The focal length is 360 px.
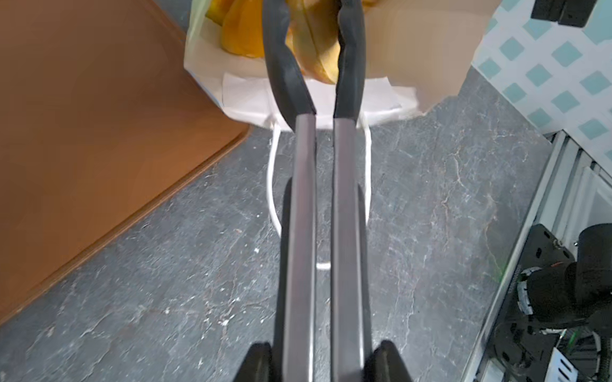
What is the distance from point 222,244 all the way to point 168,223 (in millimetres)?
51

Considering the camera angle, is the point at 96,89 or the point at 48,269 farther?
the point at 96,89

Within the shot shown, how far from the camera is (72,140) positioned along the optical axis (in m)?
0.323

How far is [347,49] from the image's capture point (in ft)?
0.400

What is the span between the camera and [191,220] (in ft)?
1.105

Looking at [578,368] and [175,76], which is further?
[578,368]

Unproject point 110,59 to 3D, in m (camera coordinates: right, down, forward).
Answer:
(-0.198, -0.126, 0.360)

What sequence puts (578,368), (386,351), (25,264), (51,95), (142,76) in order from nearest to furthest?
(386,351), (25,264), (51,95), (142,76), (578,368)

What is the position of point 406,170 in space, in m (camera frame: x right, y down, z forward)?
(0.128, -0.026, 0.445)

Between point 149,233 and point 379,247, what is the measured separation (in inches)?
9.08

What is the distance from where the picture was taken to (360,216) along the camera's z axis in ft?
0.295

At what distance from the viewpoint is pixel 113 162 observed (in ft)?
1.076

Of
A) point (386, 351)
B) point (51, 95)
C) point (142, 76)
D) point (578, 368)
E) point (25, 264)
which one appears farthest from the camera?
point (578, 368)

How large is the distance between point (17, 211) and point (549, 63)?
2.291 feet

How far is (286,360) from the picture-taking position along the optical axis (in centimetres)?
7.3

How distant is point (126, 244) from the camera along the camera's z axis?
0.312 m

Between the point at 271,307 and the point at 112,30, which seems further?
the point at 112,30

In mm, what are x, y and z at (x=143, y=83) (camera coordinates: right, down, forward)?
(-165, -105, 364)

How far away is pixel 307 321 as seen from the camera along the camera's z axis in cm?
7.6

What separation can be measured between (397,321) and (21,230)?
0.339 meters

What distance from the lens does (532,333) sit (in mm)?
404

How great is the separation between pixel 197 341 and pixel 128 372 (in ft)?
0.168

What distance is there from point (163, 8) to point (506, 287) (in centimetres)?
51.6
